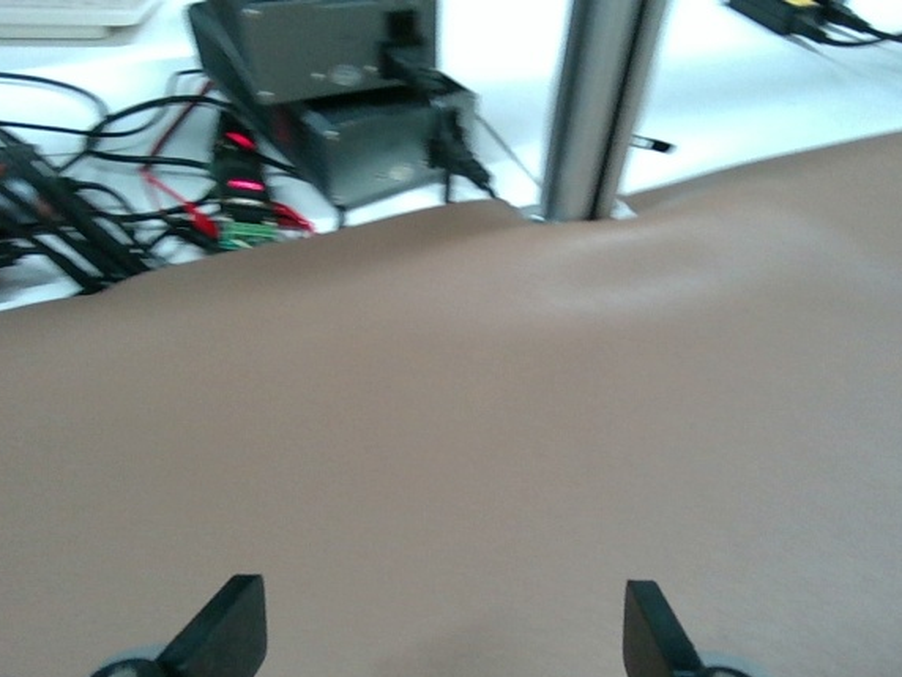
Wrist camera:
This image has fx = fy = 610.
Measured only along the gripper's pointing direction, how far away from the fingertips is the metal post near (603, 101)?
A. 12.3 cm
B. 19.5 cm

B

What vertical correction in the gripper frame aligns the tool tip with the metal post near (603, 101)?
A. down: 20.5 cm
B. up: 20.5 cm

B

